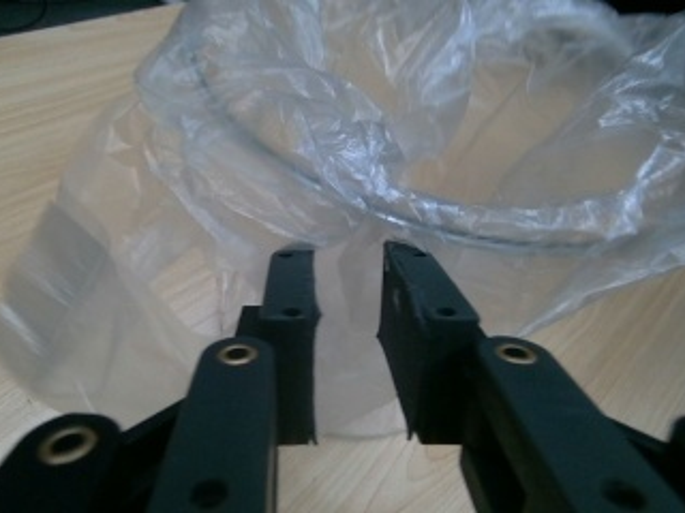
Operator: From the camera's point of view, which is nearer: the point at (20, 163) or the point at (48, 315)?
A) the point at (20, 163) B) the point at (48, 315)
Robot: B)
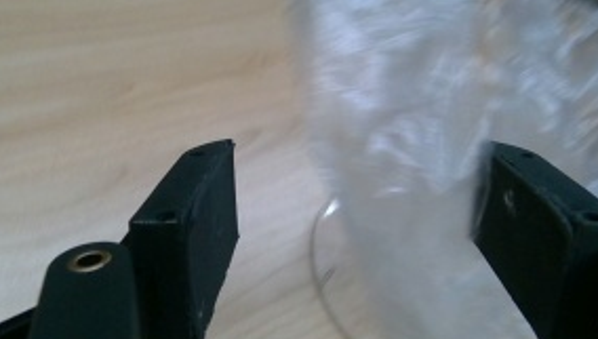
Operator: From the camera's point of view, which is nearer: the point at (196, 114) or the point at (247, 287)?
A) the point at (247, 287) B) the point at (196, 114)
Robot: A)
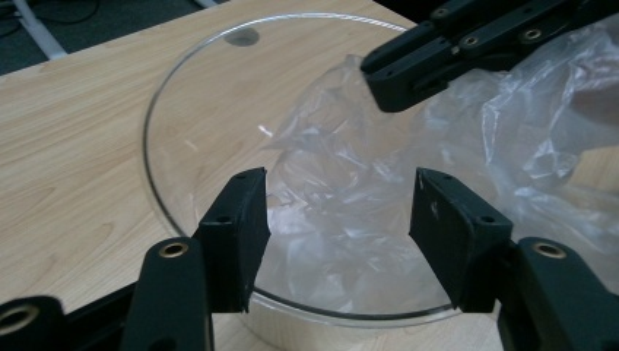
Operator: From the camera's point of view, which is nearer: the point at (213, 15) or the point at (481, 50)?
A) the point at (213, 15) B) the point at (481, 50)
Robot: B)
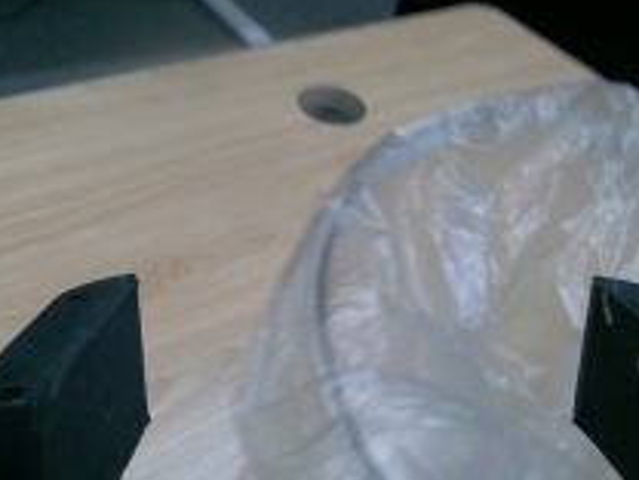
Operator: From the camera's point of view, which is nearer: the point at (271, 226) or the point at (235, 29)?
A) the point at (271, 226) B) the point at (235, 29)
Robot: A)
